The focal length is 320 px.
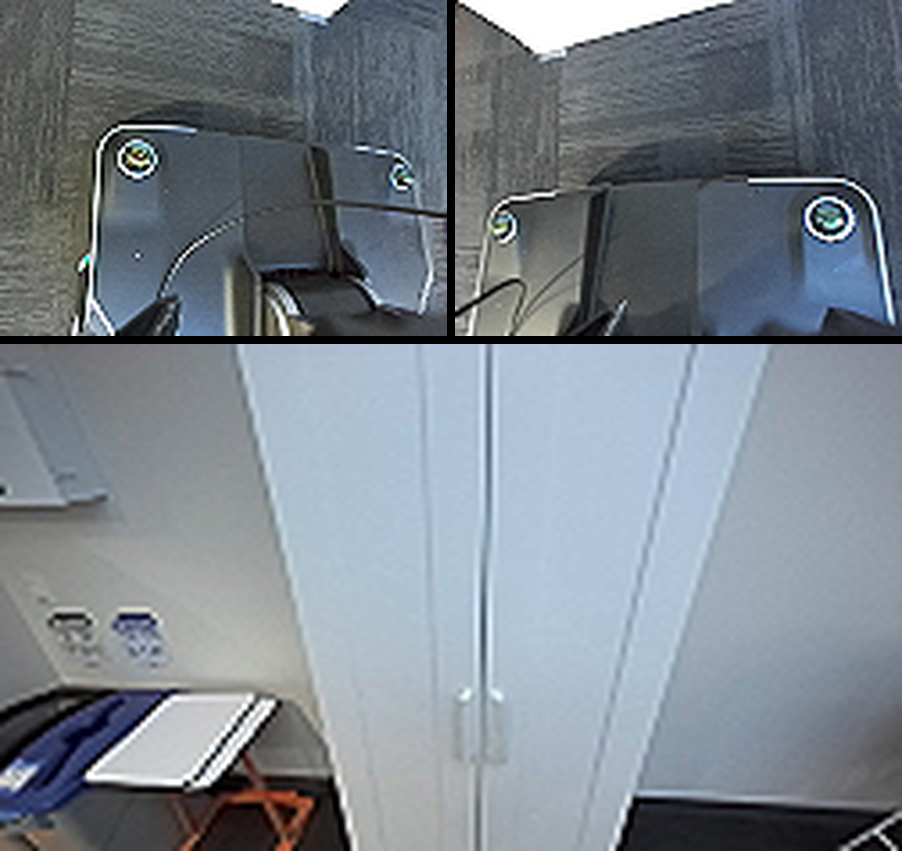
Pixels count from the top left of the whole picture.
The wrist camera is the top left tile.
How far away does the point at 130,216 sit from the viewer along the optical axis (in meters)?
0.451

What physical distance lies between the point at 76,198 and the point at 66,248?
0.345 ft

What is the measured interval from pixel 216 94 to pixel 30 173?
46.9cm

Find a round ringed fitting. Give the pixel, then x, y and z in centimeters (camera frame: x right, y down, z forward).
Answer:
(137, 159), at (-12.6, -1.3, 46.7)

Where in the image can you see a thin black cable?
[423, 212]

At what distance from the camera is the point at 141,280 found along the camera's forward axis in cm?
43.5

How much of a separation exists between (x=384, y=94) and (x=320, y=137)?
33.2 centimetres

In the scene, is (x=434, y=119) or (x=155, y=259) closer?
(x=155, y=259)

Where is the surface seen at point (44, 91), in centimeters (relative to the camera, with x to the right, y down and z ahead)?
(-38.0, -16.3, 67.6)

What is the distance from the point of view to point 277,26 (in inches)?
37.49

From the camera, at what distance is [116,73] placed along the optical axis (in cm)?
74.2

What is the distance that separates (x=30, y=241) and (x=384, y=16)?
4.228ft

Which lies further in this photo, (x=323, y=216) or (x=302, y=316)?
(x=323, y=216)

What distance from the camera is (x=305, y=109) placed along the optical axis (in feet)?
3.133

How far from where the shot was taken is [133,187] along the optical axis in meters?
0.463

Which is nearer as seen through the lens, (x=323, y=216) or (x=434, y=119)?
(x=323, y=216)

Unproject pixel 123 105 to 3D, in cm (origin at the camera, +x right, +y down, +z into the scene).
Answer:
(-23.1, -14.4, 73.9)

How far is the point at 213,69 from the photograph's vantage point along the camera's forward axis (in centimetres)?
84.6

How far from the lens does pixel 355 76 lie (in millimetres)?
1060
